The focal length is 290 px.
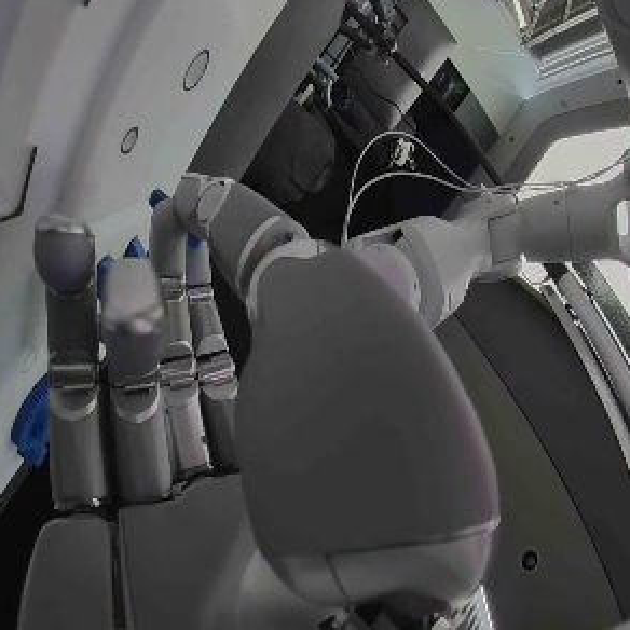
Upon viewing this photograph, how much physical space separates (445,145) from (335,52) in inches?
73.24

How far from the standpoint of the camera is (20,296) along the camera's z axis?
82 millimetres

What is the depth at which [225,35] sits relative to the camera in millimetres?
133

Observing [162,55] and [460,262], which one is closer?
[162,55]

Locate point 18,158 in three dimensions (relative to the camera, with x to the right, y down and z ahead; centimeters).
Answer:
(-8.2, -3.6, 4.9)

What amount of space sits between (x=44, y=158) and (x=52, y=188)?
0.015 meters

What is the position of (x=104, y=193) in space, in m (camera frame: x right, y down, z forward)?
(-0.100, -0.048, 0.111)

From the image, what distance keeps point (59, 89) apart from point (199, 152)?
0.211 meters

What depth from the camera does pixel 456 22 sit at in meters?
2.165

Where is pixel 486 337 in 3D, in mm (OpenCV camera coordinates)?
(1258, 138, 1958)

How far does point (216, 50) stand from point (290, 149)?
4.086ft

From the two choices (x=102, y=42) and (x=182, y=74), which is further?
(x=182, y=74)

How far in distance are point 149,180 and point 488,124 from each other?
3498mm

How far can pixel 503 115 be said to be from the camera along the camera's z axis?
2533 millimetres

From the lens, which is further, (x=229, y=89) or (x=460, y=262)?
(x=460, y=262)

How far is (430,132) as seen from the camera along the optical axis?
254.1 centimetres

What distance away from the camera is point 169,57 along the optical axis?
9.6cm

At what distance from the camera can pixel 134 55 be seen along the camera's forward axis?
0.244 ft

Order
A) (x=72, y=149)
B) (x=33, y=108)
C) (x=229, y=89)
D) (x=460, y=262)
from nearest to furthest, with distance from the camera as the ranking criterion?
(x=33, y=108) → (x=72, y=149) → (x=229, y=89) → (x=460, y=262)

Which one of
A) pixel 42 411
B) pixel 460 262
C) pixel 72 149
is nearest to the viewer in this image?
pixel 72 149

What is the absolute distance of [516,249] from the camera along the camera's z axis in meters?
0.399

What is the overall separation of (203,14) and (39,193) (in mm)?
97

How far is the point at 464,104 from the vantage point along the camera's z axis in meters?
2.565
